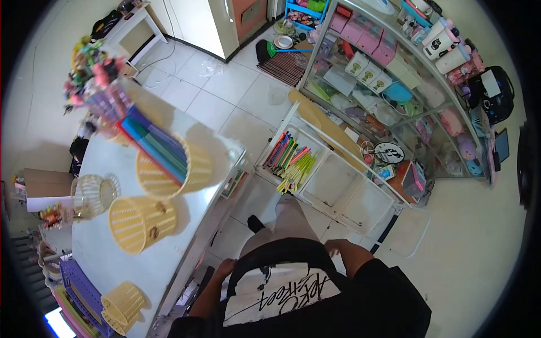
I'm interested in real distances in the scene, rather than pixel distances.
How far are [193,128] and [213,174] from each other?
8.9 centimetres

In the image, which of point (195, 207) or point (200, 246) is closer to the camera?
point (195, 207)

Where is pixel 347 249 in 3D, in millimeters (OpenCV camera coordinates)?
(281, 296, 507)

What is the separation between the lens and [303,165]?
0.93 m

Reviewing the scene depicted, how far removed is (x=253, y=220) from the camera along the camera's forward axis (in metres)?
1.27

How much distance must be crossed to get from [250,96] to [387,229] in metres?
1.73

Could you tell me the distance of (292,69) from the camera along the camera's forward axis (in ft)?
4.52

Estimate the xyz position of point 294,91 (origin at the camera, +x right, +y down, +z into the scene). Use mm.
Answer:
(223, -586, 1291)

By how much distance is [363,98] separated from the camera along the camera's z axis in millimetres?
992

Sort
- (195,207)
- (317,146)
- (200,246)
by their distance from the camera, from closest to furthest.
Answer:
(195,207) < (200,246) < (317,146)

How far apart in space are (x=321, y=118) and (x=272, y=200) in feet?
2.49

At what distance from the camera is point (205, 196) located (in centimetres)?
27.6

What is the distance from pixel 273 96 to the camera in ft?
4.35

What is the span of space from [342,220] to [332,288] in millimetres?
794

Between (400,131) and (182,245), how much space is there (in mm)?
1706

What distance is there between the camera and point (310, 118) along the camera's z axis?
1286 millimetres

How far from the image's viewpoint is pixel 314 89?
1.23 m

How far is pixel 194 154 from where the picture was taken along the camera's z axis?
0.899 feet

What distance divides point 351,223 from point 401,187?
24.27 inches

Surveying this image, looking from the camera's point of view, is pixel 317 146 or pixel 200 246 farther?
pixel 317 146

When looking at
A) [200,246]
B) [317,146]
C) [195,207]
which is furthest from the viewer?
[317,146]

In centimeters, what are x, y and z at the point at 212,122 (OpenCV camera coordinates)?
(-45.5, -36.5, 139.0)
